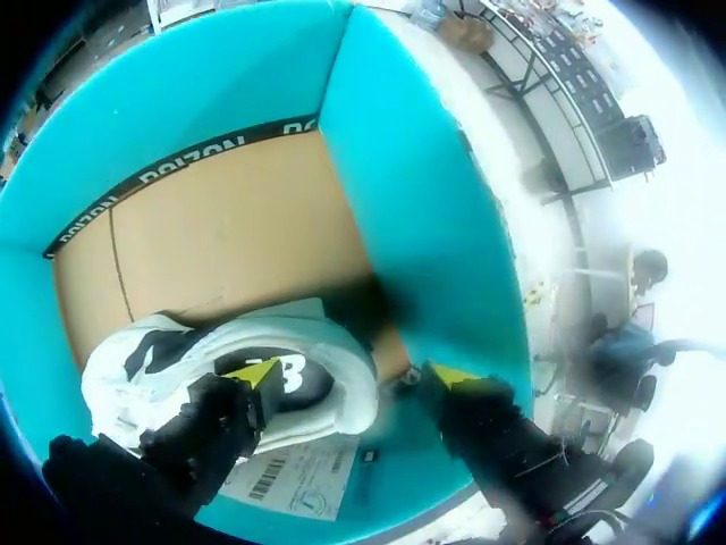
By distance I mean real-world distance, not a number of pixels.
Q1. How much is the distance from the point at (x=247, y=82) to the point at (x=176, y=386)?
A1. Roughly 8.2 inches in a straight line.

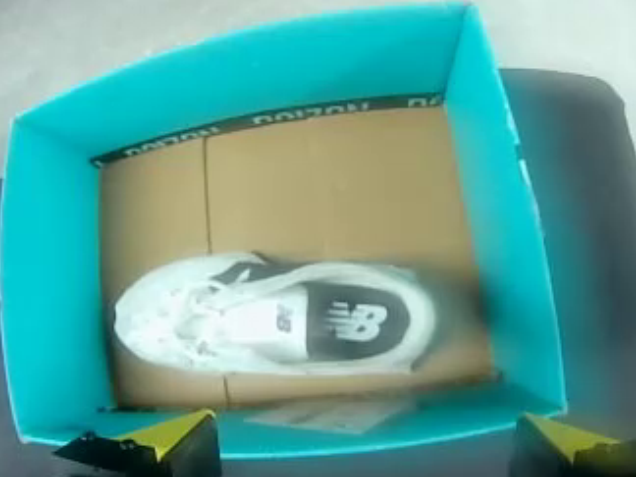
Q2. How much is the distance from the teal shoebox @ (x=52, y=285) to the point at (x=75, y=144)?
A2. Roughly 5.8 inches in a straight line.

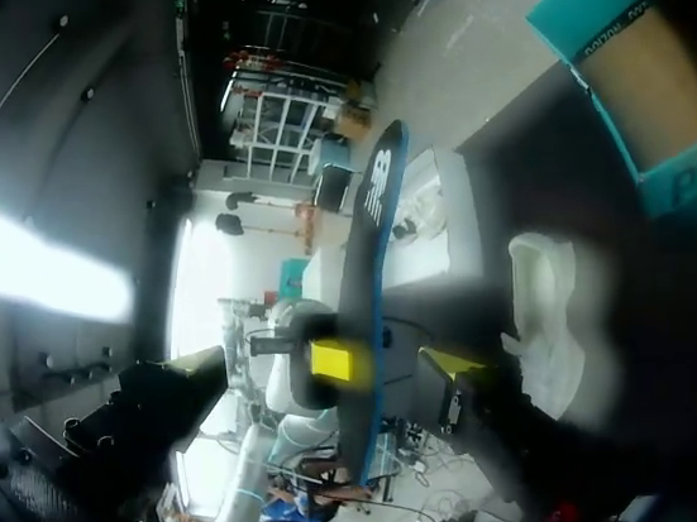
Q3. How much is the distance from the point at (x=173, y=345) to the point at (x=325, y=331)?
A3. Roughly 183.6 inches in a straight line.

